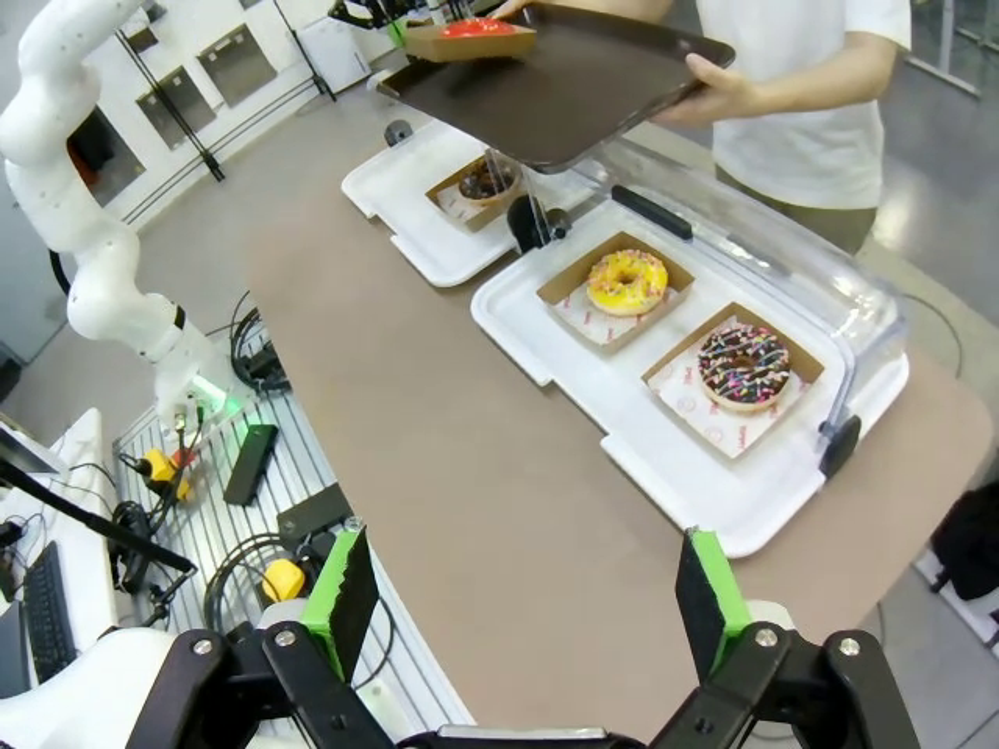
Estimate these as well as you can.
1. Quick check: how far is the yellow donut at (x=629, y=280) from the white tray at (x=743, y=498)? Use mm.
290 mm.
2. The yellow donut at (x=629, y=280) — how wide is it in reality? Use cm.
9 cm.
